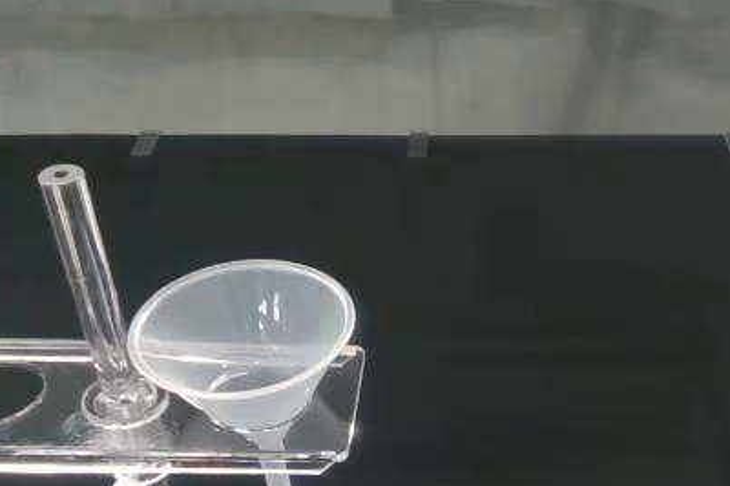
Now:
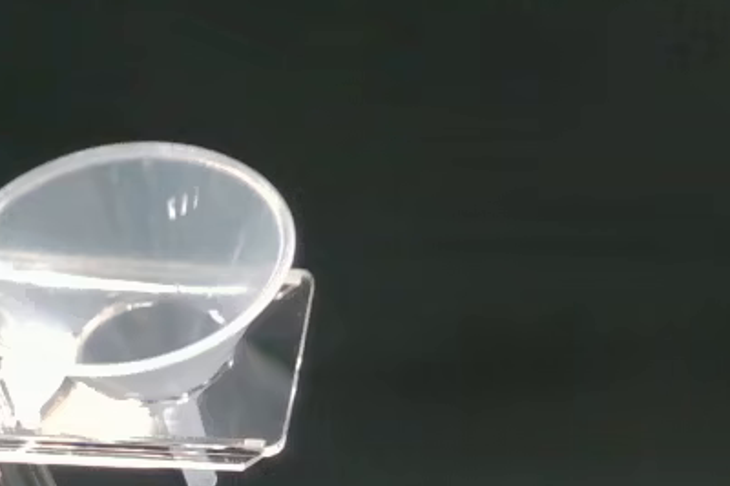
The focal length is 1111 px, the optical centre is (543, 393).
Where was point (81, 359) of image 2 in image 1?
[208, 406]
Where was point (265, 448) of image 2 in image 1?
[336, 456]
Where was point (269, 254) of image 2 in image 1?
[336, 328]
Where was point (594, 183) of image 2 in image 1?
[580, 307]
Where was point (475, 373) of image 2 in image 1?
[486, 452]
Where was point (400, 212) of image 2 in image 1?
[424, 335]
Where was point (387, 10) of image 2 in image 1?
[411, 183]
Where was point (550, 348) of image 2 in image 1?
[546, 431]
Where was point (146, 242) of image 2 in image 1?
[250, 330]
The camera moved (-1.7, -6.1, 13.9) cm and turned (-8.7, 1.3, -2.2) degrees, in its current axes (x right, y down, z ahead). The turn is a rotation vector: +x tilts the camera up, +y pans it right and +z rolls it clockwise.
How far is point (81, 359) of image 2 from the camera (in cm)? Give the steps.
Match in image 1: (208, 406)
Lens distortion: small
Corrected for the turn = (208, 406) rotated by (8.7, -1.3, 2.2) degrees = (180, 222)
Disparity in y = 222 - 359 = -137 px
Pixels from centre = 222 - 393 = -171 px
Depth = (focal length × move down - pixels from centre × move ahead) / disparity = (1111 × (-6.1) - (-171) × 13.9) / (-137) = (-6777.1 - (-2376.9)) / (-137) = -4400.2 / (-137) = 32.1 cm
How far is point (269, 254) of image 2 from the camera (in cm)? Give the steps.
Match in image 1: (336, 328)
Lens distortion: small
Corrected for the turn = (336, 328) rotated by (8.7, -1.3, 2.2) degrees = (311, 147)
Disparity in y = 147 - 254 = -107 px
Pixels from centre = 147 - 393 = -246 px
Depth = (focal length × move down - pixels from centre × move ahead) / disparity = (1111 × (-6.1) - (-246) × 13.9) / (-107) = (-6777.1 - (-3419.4)) / (-107) = -3357.7 / (-107) = 31.4 cm
